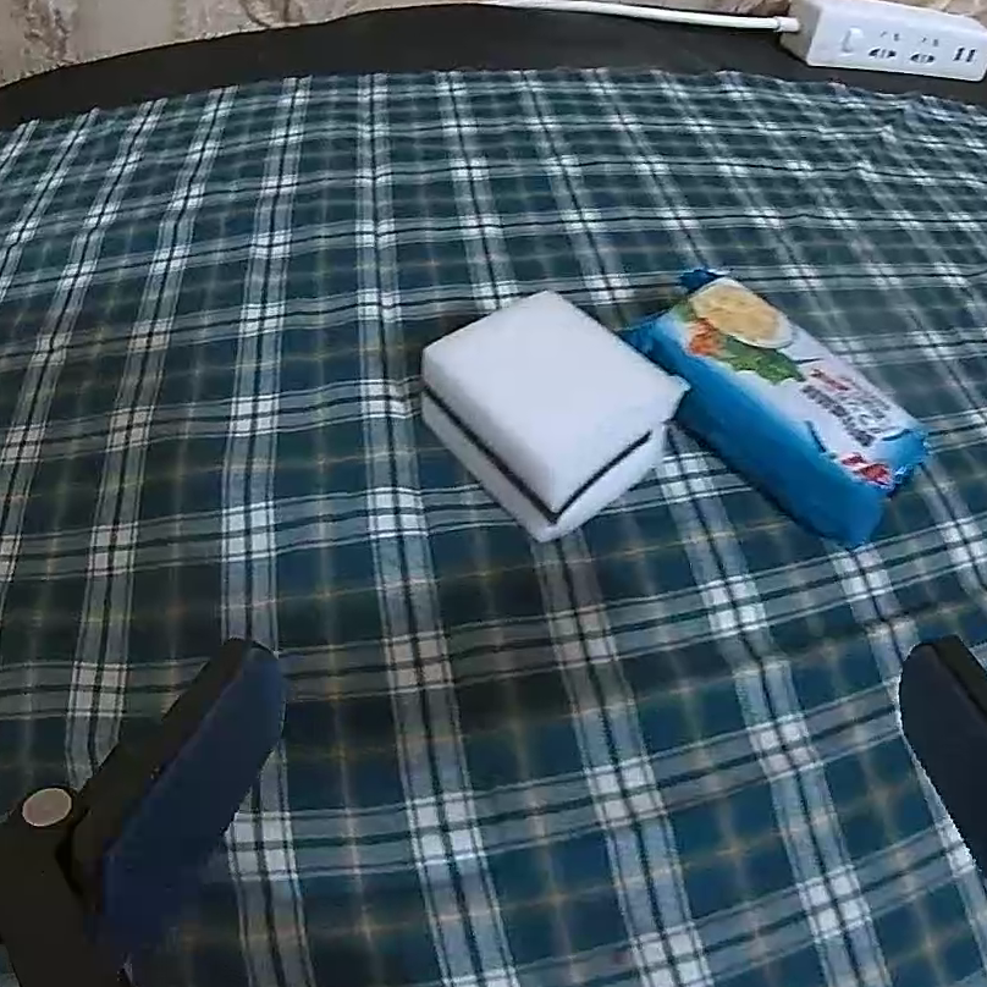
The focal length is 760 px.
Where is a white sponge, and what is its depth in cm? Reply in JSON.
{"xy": [546, 407], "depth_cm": 17.6}
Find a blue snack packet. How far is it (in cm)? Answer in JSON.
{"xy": [771, 401], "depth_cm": 19.4}
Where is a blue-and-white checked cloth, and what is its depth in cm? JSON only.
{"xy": [594, 853], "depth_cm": 13.6}
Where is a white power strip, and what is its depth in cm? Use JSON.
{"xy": [845, 32], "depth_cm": 41.7}
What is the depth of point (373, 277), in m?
0.236
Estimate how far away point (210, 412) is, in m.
0.193
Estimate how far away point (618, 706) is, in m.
0.159
